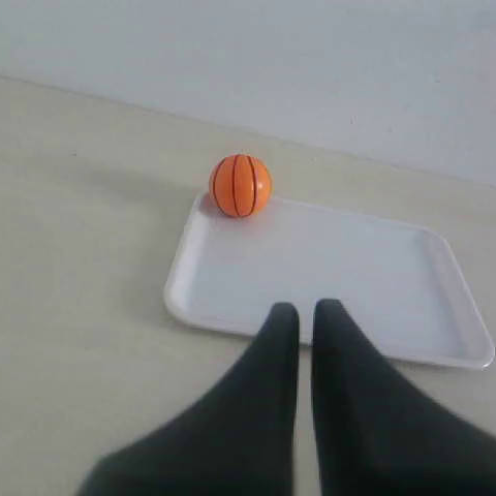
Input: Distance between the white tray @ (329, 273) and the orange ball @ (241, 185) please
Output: roughly 11.5cm
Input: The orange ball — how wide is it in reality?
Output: 6.0cm
